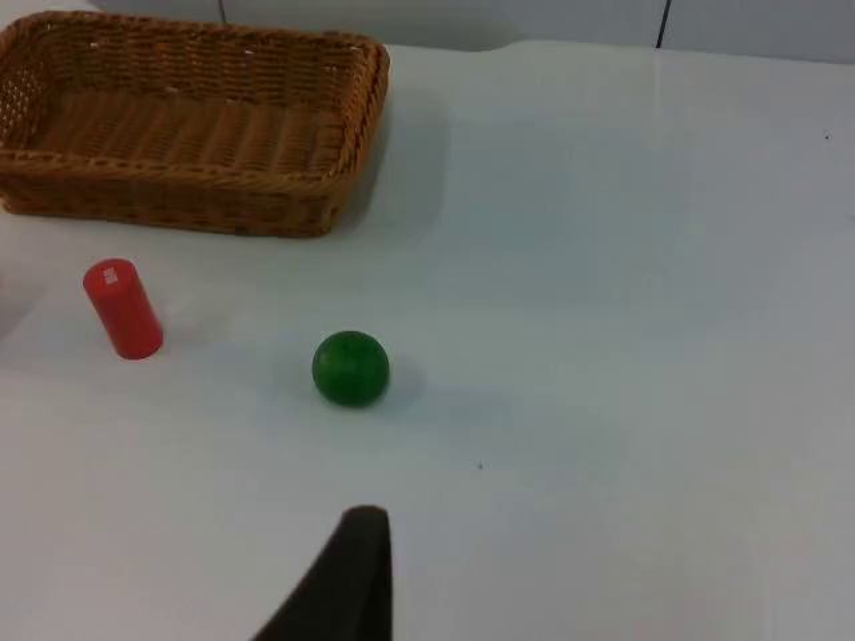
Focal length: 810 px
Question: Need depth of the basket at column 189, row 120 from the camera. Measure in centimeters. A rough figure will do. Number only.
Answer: 65

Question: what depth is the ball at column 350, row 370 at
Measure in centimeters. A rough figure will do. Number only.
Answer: 45

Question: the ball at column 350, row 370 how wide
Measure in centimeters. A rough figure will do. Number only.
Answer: 4

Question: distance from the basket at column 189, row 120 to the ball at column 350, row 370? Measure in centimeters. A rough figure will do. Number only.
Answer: 32

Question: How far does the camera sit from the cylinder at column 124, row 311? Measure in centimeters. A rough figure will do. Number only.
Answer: 46

